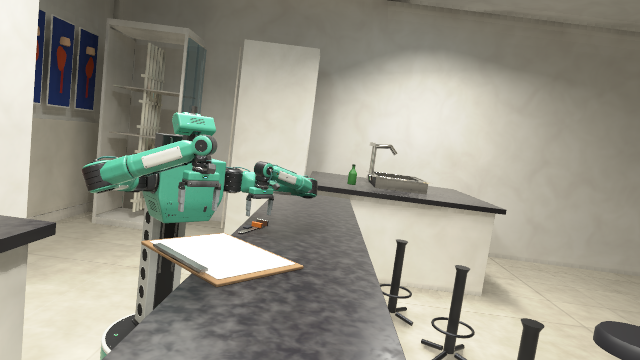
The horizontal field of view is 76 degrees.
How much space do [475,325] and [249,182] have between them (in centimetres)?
236.5

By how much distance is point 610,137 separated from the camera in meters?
5.606

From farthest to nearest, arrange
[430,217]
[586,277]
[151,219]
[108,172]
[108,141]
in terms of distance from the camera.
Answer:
[586,277], [108,141], [430,217], [151,219], [108,172]

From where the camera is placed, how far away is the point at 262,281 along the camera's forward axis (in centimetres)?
126.4

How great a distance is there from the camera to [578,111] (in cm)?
558.2

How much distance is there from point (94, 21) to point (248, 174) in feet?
14.577

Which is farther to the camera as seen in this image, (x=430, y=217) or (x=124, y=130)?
(x=124, y=130)

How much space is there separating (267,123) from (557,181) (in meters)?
4.065

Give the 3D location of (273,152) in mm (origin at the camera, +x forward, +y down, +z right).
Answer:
(4976, -335, -566)

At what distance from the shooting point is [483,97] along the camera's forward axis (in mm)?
5592

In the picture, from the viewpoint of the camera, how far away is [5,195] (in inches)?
107.60

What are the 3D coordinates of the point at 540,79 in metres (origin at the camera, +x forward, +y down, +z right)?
(5.553, -1.366, 2.996)

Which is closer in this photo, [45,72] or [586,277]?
[45,72]

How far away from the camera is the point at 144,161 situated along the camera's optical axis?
131.4 centimetres

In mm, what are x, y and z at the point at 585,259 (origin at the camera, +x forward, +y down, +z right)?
(5775, 1123, 3752)

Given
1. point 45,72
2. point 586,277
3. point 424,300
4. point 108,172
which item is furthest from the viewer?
point 586,277

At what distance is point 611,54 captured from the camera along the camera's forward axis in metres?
5.502

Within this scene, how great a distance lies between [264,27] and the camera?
5.566m

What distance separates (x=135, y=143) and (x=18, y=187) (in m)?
3.012

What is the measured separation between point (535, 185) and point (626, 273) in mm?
1829

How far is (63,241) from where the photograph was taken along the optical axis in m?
4.100

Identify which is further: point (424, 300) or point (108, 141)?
point (108, 141)

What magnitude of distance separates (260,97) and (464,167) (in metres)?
2.950
